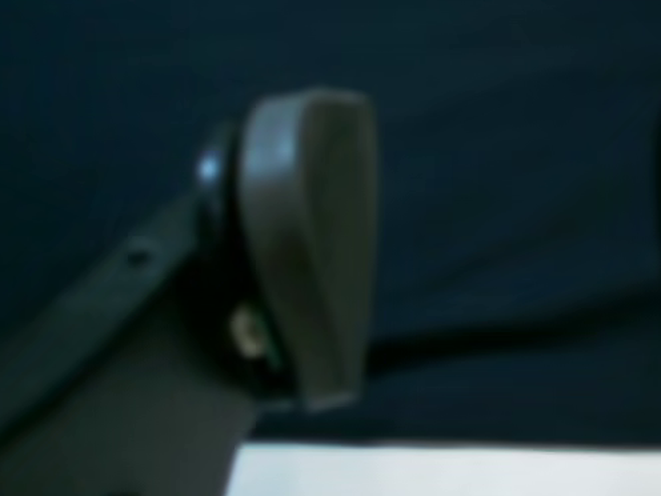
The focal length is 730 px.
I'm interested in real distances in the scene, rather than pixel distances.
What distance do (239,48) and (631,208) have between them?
0.139 m

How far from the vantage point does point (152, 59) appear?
0.818 ft

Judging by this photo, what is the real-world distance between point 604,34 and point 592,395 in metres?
0.116

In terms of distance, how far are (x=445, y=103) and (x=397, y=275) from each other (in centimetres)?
5.8

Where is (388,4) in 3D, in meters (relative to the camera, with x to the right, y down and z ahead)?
(0.020, -0.083, 0.248)

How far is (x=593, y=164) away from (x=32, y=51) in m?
0.178

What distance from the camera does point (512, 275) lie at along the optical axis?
213 mm

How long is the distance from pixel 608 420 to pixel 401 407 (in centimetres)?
6.1

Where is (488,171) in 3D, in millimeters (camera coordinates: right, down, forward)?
(49, -24, 224)

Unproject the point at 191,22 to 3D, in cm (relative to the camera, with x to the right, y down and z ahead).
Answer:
(-4.5, -7.6, 26.1)

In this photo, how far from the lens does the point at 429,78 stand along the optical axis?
23.6 centimetres

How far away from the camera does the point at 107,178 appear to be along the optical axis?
232 millimetres

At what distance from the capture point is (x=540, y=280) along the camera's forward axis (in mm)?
210

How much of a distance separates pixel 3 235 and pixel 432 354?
126 mm

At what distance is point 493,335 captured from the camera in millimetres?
213

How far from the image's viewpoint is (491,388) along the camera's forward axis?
0.700 ft

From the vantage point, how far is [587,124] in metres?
0.219

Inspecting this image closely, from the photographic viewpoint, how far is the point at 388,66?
242 mm
